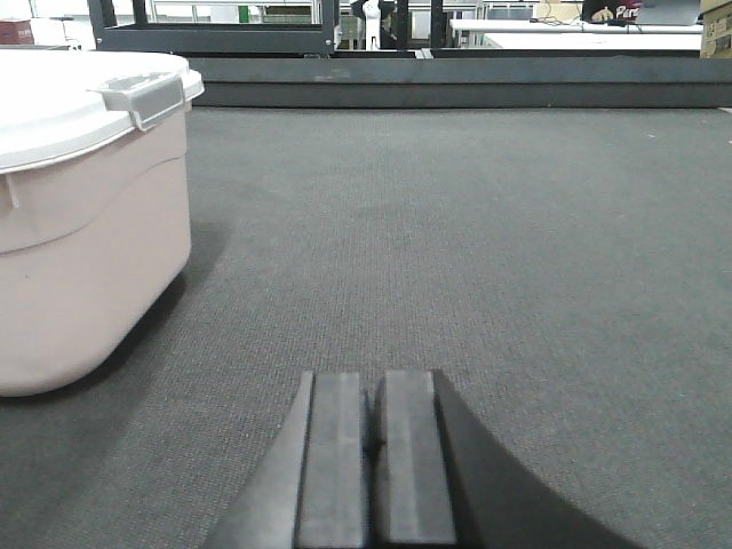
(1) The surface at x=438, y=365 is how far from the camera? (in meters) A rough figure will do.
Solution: Its depth is about 0.34 meters.
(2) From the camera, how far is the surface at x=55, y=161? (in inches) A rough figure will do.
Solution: About 10 inches.
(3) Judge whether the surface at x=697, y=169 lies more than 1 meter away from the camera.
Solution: no
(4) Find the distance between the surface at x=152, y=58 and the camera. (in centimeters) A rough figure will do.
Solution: I'd estimate 40 centimeters.
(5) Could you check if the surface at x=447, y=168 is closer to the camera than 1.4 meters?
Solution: yes
